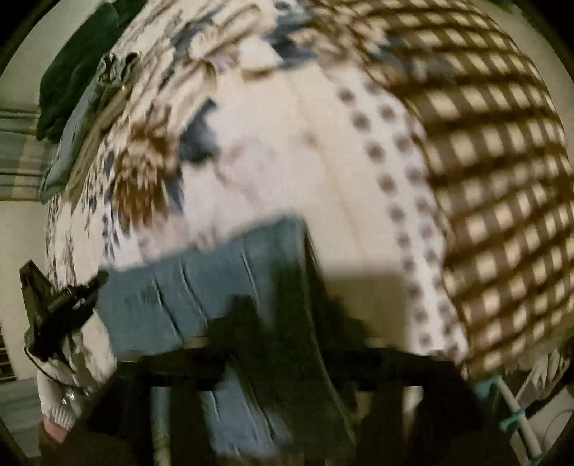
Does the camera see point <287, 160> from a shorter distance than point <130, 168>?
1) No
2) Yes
2

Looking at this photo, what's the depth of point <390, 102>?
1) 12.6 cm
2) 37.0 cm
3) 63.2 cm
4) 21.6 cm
1

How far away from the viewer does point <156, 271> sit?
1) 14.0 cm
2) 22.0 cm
2

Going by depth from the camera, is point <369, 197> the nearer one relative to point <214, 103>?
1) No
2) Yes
2

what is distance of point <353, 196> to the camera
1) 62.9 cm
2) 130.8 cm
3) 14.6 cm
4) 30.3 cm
3

